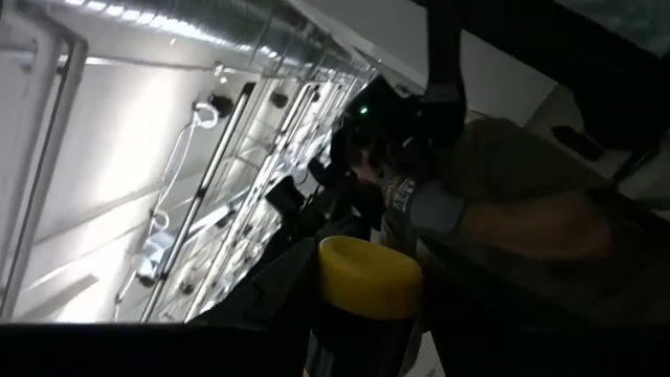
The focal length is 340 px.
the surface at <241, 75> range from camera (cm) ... 412.5
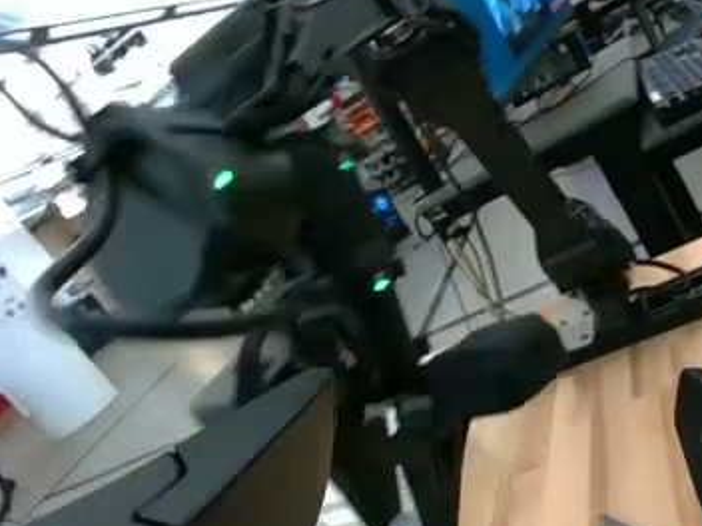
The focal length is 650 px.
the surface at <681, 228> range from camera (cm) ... 110.9
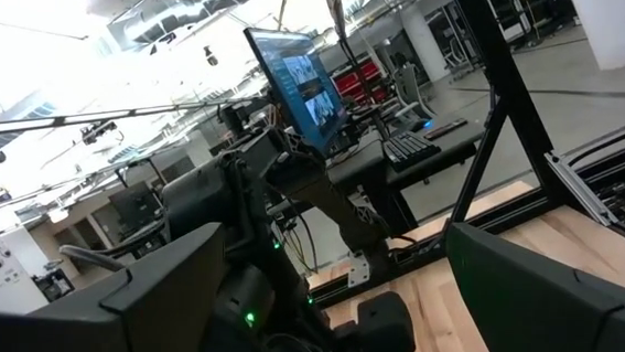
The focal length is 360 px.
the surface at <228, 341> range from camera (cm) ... 21.2
